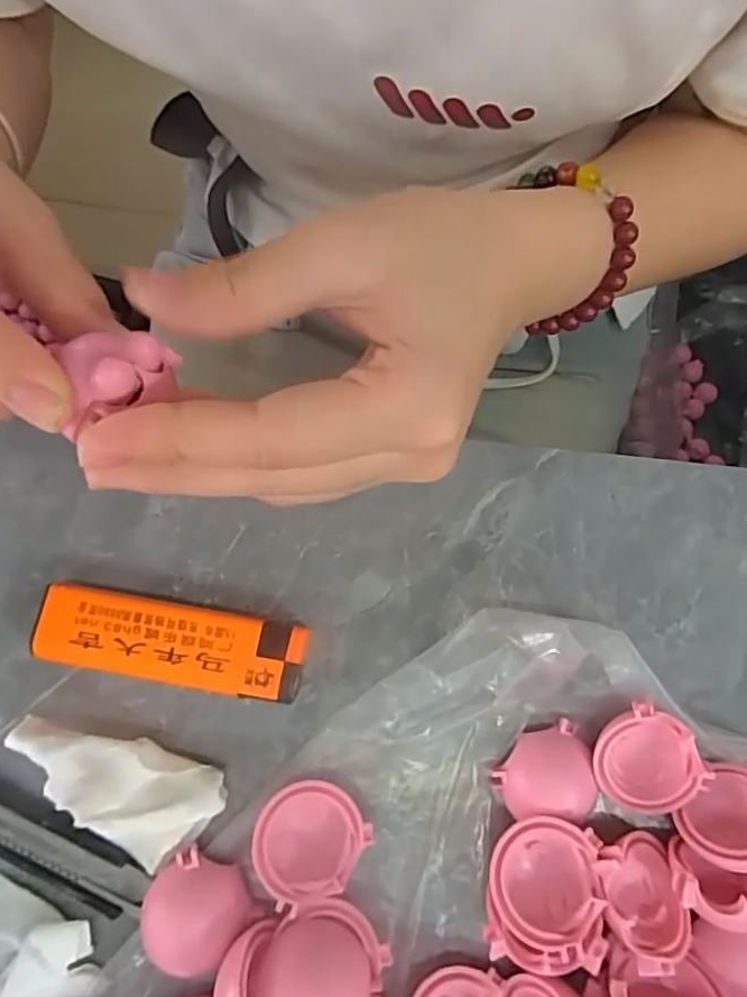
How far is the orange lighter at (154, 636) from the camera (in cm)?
19.6
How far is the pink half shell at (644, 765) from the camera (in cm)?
18.3
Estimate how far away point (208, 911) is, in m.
0.17
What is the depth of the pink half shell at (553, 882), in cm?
17.2
